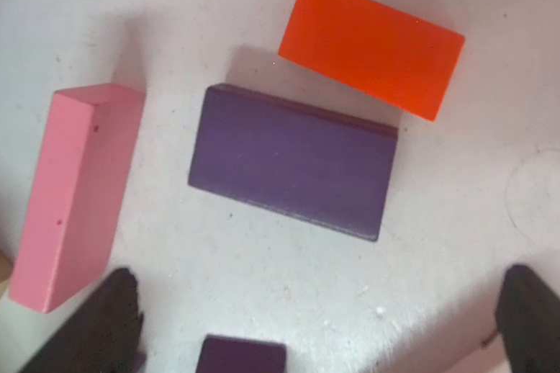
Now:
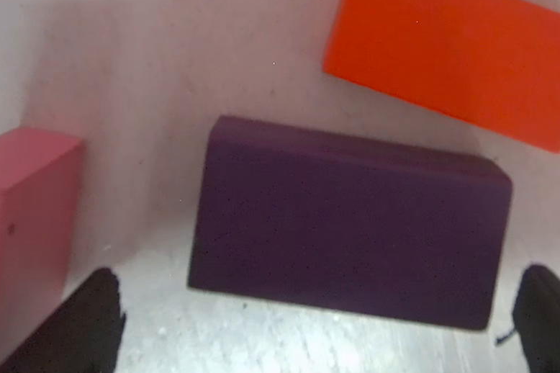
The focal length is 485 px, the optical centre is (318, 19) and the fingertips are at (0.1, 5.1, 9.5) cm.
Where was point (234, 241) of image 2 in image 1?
[217, 160]
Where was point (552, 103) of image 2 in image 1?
[429, 87]
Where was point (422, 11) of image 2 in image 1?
[341, 20]
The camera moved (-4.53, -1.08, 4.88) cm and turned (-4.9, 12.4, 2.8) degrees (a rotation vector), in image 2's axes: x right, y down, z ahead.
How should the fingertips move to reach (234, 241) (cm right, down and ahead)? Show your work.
Match in image 1: (217, 160)
Lens distortion: small
With the camera's turn undone = (217, 160) rotated by (4.9, -12.4, -2.8) degrees = (111, 132)
Shift in x = 111 - 234 = -123 px
Pixels from centre = 111 - 318 = -207 px
Depth = (focal length * move right - pixels from centre * move ahead) / shift = (485 * (-4.53) - (-207) * 4.88) / (-123) = (-2197.05 - (-1010.16)) / (-123) = -1186.89 / (-123) = 9.6 cm
Right of the camera: about -1.7 cm
Down from the camera: about 4.1 cm
Offset = (right, down, depth) - fingertips = (-1.7, 4.1, 9.6) - (0.1, 5.1, 9.5) = (-1.8, -1.0, 0.1) cm
Between the fingers? maybe
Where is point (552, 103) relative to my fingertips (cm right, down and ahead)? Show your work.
Match in image 1: (429, 87)
Lens distortion: small
With the camera's turn undone = (429, 87) rotated by (4.9, -12.4, -2.8) degrees = (324, 41)
Shift in x = 324 - 552 = -228 px
Pixels from centre = 324 - 318 = 6 px
Depth = (focal length * move right - pixels from centre * move ahead) / shift = (485 * (-4.53) - 6 * 4.88) / (-228) = (-2197.05 - 29.28) / (-228) = -2226.33 / (-228) = 9.8 cm
Right of the camera = (x - centre x) * depth / focal length = (552 - 318) * 9.8 / 485 = 4.7 cm
Down from the camera = (y - centre y) * depth / focal length = (103 - 19) * 9.8 / 485 = 1.7 cm
Offset = (right, down, depth) - fingertips = (4.7, 1.7, 9.8) - (0.1, 5.1, 9.5) = (4.6, -3.4, 0.3) cm
Between the fingers? no
